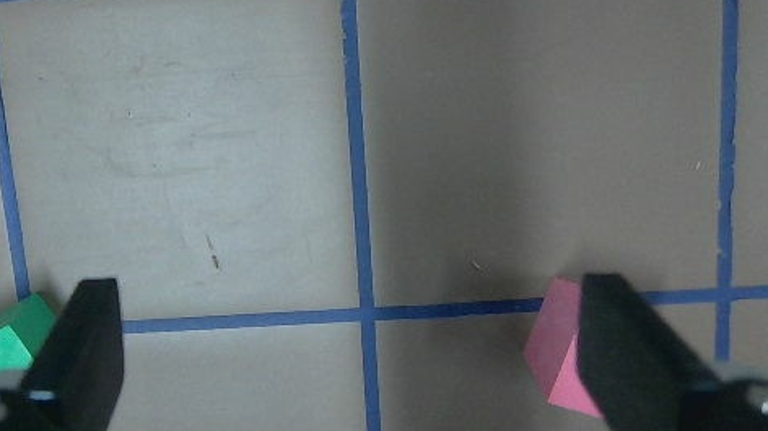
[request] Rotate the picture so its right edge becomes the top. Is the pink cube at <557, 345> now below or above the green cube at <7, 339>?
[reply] above
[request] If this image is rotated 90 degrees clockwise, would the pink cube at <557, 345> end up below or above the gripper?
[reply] below
